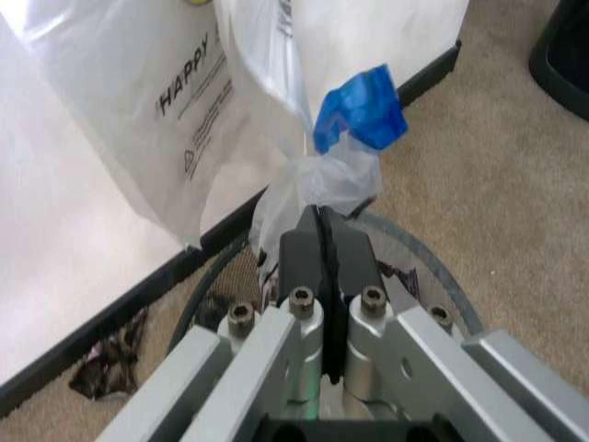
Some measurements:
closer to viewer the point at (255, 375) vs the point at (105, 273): the point at (255, 375)
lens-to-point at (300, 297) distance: 9.2 centimetres
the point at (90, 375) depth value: 46.0 centimetres
